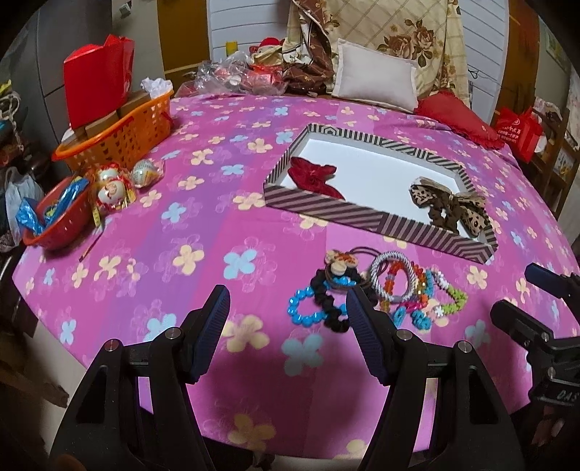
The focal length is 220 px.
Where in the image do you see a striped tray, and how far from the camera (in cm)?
(326, 211), 26.2 cm

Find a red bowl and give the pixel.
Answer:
(54,224)

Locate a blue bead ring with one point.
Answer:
(307,308)

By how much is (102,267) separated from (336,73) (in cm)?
109.5

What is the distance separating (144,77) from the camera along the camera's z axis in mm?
962

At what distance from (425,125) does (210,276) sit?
2.362 feet

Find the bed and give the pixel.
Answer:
(203, 232)

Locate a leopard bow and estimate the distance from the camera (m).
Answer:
[449,208], 0.271 m

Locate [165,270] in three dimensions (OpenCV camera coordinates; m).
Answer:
(-0.137, 0.038, 0.225)

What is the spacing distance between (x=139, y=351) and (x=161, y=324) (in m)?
0.142

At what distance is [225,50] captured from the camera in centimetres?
87.0

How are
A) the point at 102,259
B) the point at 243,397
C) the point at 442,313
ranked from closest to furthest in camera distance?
1. the point at 243,397
2. the point at 442,313
3. the point at 102,259

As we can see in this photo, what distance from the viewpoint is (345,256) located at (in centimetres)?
22.9

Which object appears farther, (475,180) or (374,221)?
(475,180)

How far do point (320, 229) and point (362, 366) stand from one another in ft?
0.530

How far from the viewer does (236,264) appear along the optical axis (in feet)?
0.765

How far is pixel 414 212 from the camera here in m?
0.287

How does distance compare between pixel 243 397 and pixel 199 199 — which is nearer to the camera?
pixel 243 397

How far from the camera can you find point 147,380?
14.4cm

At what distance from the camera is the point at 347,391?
149 millimetres

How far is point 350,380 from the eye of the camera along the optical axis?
0.507ft

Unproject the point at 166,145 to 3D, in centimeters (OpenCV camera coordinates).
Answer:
(-28.2, -21.6, 44.0)

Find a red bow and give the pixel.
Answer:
[314,175]
